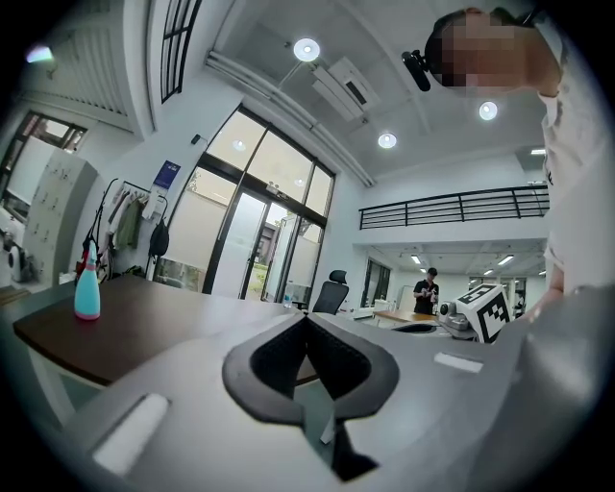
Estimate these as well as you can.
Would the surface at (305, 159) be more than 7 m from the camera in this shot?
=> No
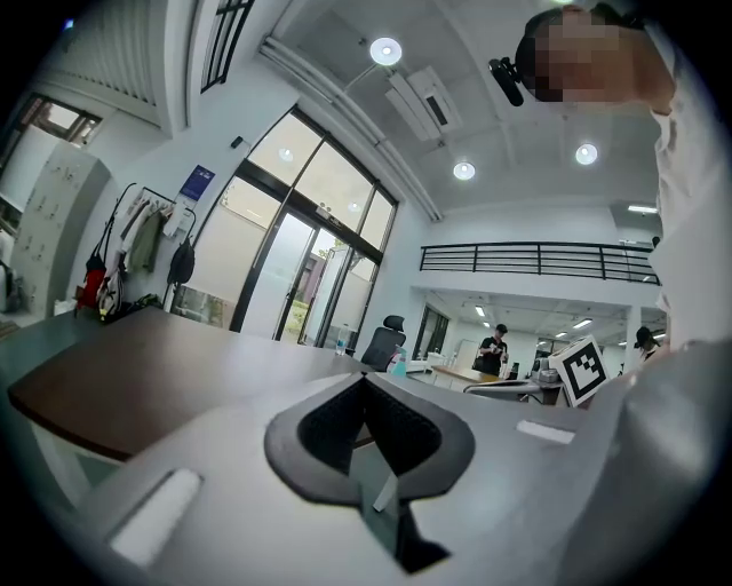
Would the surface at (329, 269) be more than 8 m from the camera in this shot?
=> No
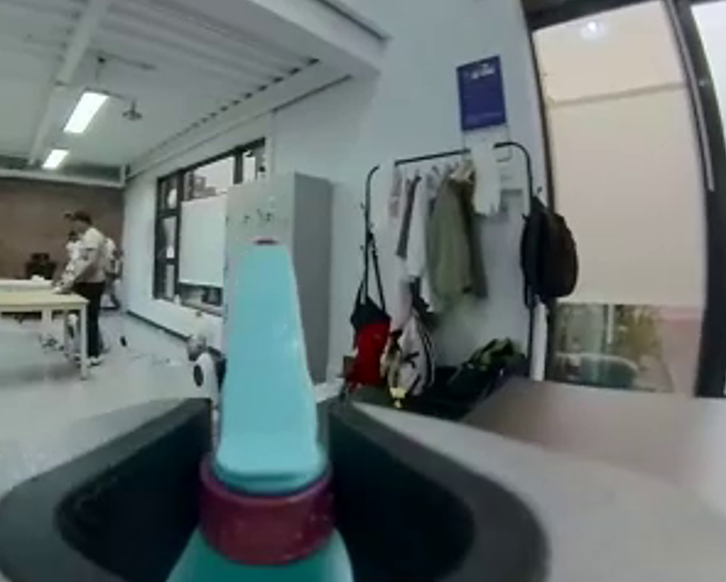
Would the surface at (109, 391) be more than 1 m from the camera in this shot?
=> Yes
